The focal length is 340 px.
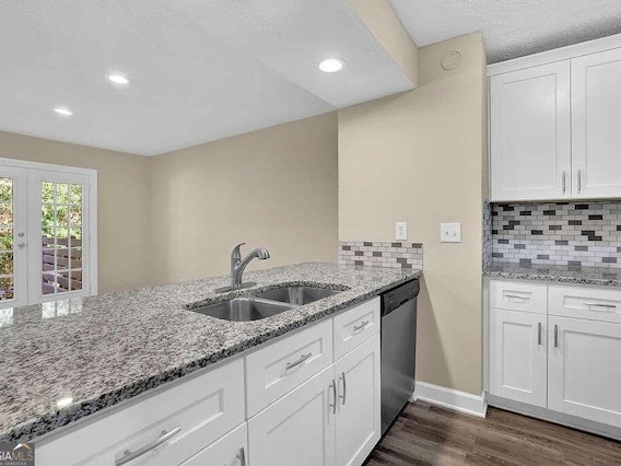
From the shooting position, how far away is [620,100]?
1926 mm

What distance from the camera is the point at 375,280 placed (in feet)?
6.11

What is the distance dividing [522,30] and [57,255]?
550cm

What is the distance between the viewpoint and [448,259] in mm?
2195

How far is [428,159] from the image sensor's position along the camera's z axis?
7.39 feet

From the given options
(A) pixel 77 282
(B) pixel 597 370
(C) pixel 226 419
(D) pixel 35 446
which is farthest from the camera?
(A) pixel 77 282

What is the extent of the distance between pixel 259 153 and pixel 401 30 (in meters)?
2.36

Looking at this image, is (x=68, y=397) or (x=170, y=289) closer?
(x=68, y=397)

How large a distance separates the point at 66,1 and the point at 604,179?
10.3ft

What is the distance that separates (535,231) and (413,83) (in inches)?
54.4

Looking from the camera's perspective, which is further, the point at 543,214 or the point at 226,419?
the point at 543,214

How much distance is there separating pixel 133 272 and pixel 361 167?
4324 millimetres

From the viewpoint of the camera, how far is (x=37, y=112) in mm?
3381

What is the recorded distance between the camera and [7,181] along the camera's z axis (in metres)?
4.09

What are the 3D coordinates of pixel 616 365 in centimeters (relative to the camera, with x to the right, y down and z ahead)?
(164, 71, 179)

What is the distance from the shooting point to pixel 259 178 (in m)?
4.04

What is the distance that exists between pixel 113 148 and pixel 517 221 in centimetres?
513

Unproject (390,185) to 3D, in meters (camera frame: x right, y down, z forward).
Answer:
(0.58, -0.34, 2.41)

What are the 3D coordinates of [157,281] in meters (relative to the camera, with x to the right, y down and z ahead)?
(-2.39, 0.76, 5.32)

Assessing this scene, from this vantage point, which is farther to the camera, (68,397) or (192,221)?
(192,221)

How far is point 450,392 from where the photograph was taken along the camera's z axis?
85.3 inches

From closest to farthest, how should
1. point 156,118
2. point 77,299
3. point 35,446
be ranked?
1. point 35,446
2. point 77,299
3. point 156,118

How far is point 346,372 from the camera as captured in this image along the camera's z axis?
140 centimetres
